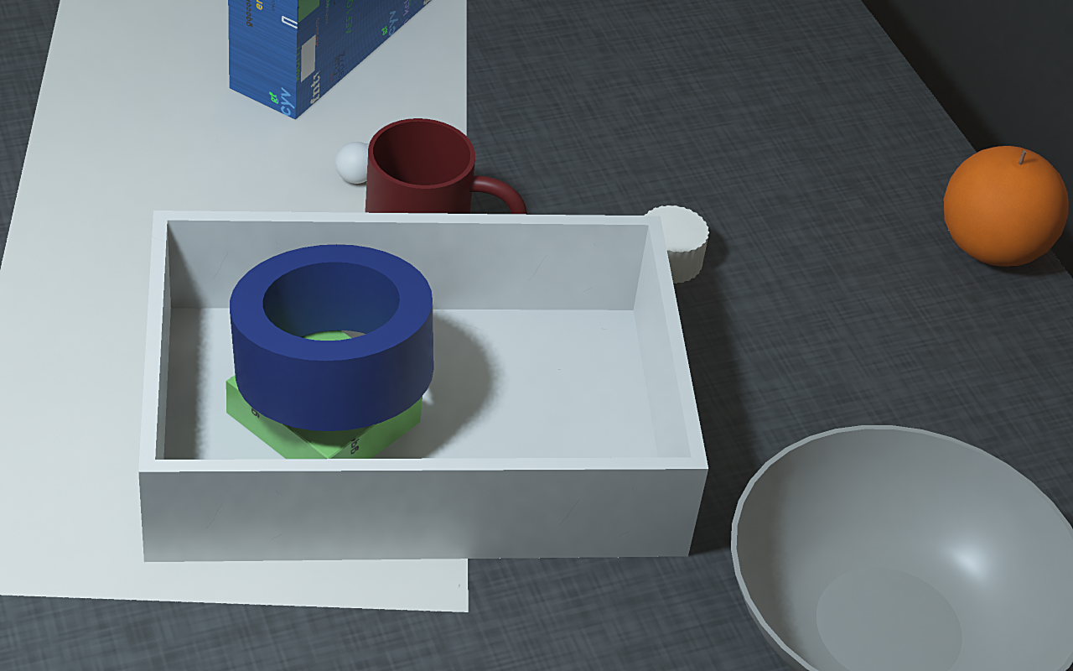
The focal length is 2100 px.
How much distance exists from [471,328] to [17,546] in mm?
305

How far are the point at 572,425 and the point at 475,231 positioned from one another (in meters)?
0.13

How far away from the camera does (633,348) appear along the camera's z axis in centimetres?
128.1

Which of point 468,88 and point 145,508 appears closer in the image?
point 145,508

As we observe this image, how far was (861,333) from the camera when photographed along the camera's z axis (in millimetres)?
1314

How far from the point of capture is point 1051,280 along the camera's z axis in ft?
4.48

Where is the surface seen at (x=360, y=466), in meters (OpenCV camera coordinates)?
(-0.092, 0.069, 1.099)

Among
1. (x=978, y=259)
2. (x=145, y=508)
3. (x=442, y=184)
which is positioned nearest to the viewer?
(x=145, y=508)

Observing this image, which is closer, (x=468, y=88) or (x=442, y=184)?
(x=442, y=184)

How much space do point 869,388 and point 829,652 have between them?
0.683 ft

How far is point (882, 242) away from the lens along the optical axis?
137.6 cm

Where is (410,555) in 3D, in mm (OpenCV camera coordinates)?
(-69, 121, 1152)

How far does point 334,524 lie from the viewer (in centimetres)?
112.7

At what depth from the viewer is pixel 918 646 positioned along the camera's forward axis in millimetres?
1141

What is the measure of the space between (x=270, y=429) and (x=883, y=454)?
0.35 m

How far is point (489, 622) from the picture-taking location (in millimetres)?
1130

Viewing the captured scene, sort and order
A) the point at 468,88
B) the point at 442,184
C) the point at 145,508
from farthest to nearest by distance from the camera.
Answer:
1. the point at 468,88
2. the point at 442,184
3. the point at 145,508

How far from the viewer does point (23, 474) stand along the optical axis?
3.841 feet

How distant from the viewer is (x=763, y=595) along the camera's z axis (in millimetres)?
1130

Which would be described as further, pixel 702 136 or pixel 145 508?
pixel 702 136

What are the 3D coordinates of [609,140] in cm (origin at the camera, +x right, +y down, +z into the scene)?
(5.0, -13.2, 142.2)

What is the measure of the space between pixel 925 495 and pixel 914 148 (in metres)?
0.34

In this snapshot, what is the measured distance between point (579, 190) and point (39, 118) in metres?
0.36
